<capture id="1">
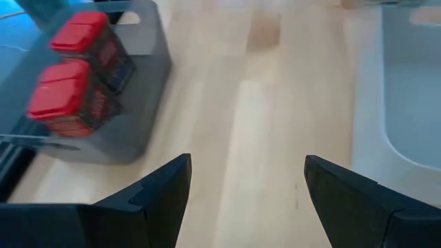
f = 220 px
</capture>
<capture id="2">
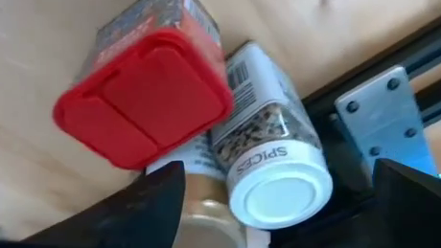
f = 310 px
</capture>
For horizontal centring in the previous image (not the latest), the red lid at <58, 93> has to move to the right.
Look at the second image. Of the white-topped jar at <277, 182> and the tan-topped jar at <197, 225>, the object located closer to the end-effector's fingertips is the white-topped jar.
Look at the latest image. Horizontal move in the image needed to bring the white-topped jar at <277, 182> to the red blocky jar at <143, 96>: left.
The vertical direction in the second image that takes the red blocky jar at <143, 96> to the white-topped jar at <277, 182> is down.
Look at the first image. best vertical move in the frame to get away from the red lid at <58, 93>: down
